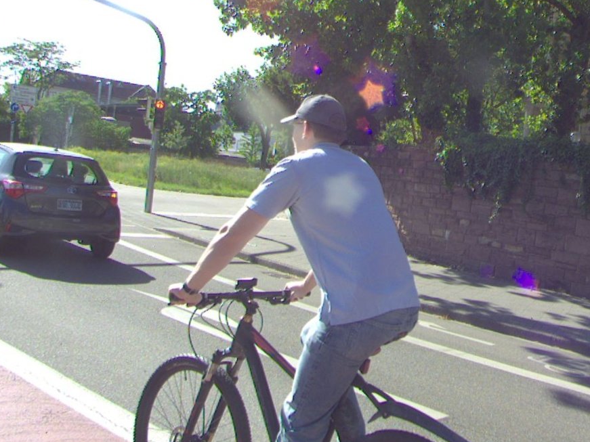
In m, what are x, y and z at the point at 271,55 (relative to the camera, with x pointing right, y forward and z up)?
(-0.56, 18.75, 4.40)

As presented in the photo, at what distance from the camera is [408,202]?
234 cm

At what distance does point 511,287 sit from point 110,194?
6727 millimetres

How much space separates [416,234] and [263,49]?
17202 mm

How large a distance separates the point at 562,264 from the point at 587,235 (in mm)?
718

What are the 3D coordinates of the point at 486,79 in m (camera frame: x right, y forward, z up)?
(3.98, 13.41, 2.85)

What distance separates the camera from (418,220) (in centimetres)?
228

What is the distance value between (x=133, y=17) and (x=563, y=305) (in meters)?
14.1

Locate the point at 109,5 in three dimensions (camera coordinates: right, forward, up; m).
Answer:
(-4.69, 18.49, 5.44)

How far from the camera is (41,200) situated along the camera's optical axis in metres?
9.86

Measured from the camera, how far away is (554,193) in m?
11.3

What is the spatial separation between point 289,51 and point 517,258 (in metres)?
9.07

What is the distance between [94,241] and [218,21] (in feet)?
20.7

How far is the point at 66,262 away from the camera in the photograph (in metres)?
10.3

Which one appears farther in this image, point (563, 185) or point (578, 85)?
point (578, 85)

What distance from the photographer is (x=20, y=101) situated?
178ft

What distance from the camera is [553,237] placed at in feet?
37.0

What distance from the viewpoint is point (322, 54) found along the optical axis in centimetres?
1728

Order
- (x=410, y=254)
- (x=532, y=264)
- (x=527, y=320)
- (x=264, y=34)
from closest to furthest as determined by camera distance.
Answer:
1. (x=410, y=254)
2. (x=527, y=320)
3. (x=532, y=264)
4. (x=264, y=34)

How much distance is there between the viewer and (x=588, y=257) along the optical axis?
10.7 m

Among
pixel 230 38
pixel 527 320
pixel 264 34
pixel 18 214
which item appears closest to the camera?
pixel 527 320

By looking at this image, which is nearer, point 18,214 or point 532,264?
point 18,214

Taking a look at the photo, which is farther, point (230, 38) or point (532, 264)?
point (230, 38)
